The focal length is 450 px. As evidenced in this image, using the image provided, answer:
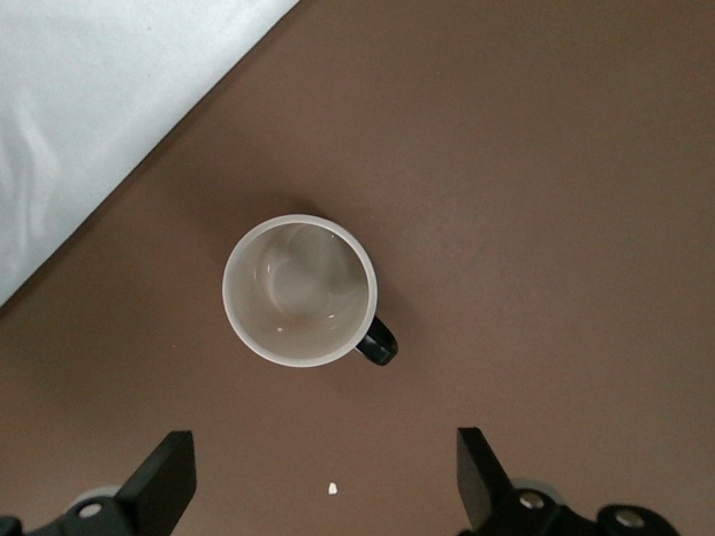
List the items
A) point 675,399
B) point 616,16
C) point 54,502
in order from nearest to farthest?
point 616,16 → point 675,399 → point 54,502

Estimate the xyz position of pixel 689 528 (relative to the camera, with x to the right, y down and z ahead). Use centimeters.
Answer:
(28.1, 22.1, 37.3)

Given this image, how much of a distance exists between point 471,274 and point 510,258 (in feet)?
0.108

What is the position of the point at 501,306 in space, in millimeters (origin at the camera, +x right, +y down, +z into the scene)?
(114, 31, 354)

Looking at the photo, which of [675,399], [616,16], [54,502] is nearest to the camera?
[616,16]

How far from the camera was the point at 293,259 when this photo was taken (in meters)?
0.353

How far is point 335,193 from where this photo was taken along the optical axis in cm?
34.6

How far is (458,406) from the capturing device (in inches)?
14.36

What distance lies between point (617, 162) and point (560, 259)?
8.4 centimetres

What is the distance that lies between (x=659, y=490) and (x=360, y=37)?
17.32 inches

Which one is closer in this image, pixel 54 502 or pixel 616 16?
pixel 616 16

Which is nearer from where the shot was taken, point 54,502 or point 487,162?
point 487,162

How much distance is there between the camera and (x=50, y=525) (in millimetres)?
102

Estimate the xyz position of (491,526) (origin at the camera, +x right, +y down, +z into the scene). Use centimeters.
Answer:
(2.8, 5.5, 9.3)

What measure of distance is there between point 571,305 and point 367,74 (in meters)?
0.239

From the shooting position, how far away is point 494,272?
1.150ft

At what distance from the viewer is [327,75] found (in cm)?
33.5

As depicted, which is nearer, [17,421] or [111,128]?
[111,128]

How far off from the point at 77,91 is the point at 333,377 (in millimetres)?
299

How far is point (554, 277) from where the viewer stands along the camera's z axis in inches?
13.78

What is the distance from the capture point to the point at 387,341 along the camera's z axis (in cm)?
29.4

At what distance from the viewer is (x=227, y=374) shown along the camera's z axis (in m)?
0.366

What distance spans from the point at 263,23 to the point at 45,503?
442 mm
